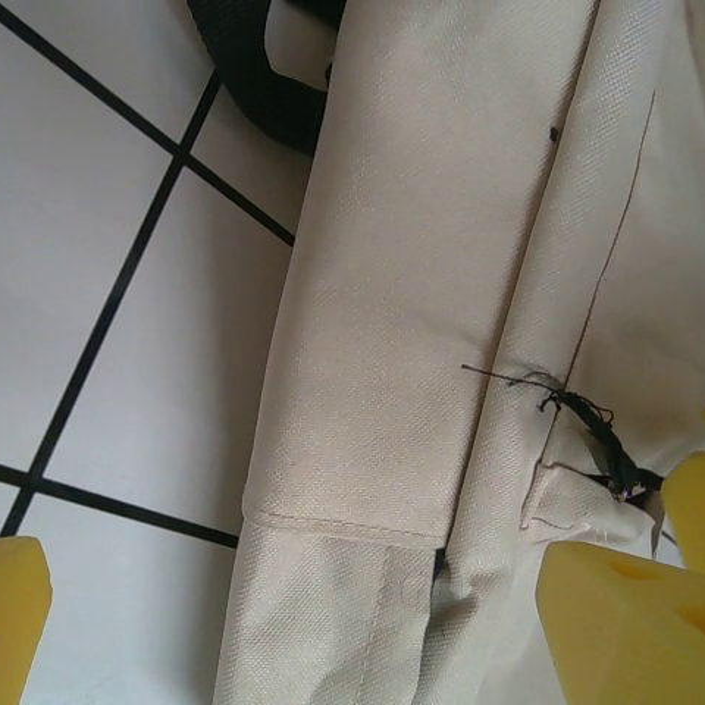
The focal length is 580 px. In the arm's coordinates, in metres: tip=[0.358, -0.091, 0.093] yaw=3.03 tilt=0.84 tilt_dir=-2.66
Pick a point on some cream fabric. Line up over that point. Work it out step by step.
Cream fabric: at (588, 257)
Where the gripper would land: (82, 475)
Offset right in the picture ≈ 0.113 m
Offset up in the picture ≈ 0.060 m
Picture right, in the arm's axes = (cos(yaw), sin(yaw)) = (cos(3.03), sin(3.03)) = (-0.994, 0.111)
Picture up, in the arm's axes = (-sin(yaw), cos(yaw)) = (-0.111, -0.994)
Move = offset right × picture right + offset up × picture up = 0.113 × (-0.994, 0.111) + 0.060 × (-0.111, -0.994) = (-0.119, -0.047) m
New position = tip + move = (0.358, -0.091) + (-0.119, -0.047) = (0.239, -0.138) m
Length of the move = √((-0.119)² + (-0.047)²) = 0.128 m
Lined up before moving (within 0.02 m)? 0.128 ≥ 0.02, so no
